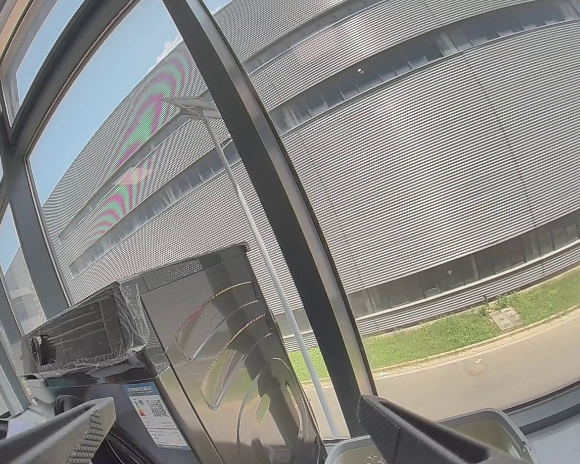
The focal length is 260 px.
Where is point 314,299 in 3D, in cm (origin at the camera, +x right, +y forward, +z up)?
(6.2, 62.2, -16.0)

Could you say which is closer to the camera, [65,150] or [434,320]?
[434,320]

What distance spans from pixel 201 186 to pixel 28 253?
54.25 inches

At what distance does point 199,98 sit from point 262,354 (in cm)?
77.1

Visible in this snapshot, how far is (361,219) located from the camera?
0.688 meters

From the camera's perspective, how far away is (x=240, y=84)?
0.662 metres

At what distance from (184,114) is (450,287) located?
94.4 cm

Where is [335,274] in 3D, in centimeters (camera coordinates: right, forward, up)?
(12.3, 70.1, -11.0)

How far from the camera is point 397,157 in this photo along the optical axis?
2.146 feet

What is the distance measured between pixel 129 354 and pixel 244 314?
0.920 feet

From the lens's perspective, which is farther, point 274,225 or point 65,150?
point 65,150

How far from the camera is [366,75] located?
0.670m

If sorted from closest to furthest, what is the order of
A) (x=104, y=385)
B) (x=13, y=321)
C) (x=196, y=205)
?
(x=104, y=385), (x=196, y=205), (x=13, y=321)

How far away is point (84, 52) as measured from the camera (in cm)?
91.3

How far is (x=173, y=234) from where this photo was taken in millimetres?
852

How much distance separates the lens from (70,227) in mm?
1100

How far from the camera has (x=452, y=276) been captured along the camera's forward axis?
0.634m

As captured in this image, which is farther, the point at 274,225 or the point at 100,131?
the point at 100,131

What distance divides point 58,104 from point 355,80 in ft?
5.056

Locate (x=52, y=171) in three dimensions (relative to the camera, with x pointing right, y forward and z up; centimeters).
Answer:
(-133.2, 113.2, 40.5)

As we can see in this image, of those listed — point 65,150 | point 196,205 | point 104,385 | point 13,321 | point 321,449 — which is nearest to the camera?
point 104,385

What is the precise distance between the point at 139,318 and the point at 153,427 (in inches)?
6.50

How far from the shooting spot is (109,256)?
991 mm
